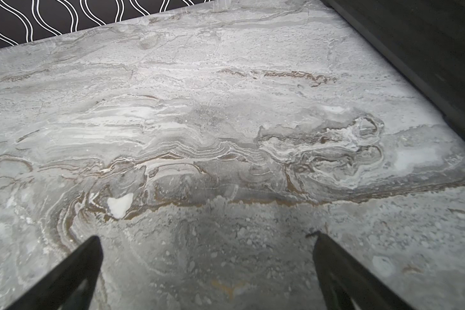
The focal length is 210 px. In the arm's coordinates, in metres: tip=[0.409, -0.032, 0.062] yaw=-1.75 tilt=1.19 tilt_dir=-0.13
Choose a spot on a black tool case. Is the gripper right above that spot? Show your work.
Black tool case: pixel (444, 37)
Going straight down, the gripper lands at: (221, 271)
Error right in the picture ≈ 0.166 m
Error up in the picture ≈ 0.121 m
Picture right, in the arm's axes = (cos(yaw), sin(yaw)) = (cos(-1.75), sin(-1.75)) = (-0.178, -0.984)
Picture up, in the arm's axes = (-sin(yaw), cos(yaw)) = (0.984, -0.178)
Move = error right × picture right + error up × picture up = 0.166 × (-0.178, -0.984) + 0.121 × (0.984, -0.178) = (0.090, -0.185) m
New position = tip + move = (0.409, -0.032) + (0.090, -0.185) = (0.499, -0.217) m
Length of the move = √(0.090² + (-0.185)²) = 0.206 m
Lined up (within 0.02 m)? 0.206 ≥ 0.02, so no
